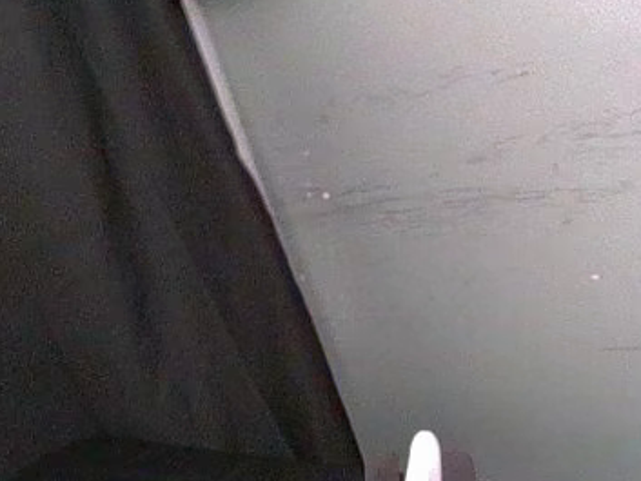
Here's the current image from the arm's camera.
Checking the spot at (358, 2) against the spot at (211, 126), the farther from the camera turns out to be the spot at (211, 126).
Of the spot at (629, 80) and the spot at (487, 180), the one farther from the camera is the spot at (487, 180).
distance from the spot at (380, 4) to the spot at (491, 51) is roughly 0.139 meters
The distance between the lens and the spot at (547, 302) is 0.826 meters.
